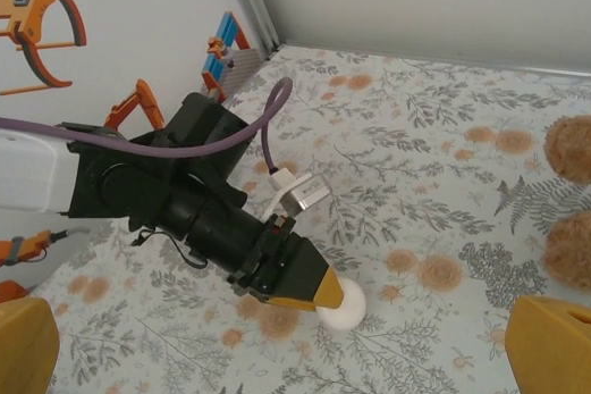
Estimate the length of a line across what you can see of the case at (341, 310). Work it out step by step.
Physical size ≈ 4.9 cm
Edge pixels: (329, 327), (359, 286)
Apparent size = √((359 − 329)² + (327 − 286)²) = 51 px
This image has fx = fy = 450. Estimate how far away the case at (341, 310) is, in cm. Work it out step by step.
Distance = focal length × physical size / apparent size = 450 × 4.9 / 51 = 43.2 cm
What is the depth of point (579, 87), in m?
0.55
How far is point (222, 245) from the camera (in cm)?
38.5
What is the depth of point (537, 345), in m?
0.09
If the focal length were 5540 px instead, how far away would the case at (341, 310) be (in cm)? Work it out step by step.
Distance = focal length × physical size / apparent size = 5540 × 4.9 / 51 = 532.3 cm
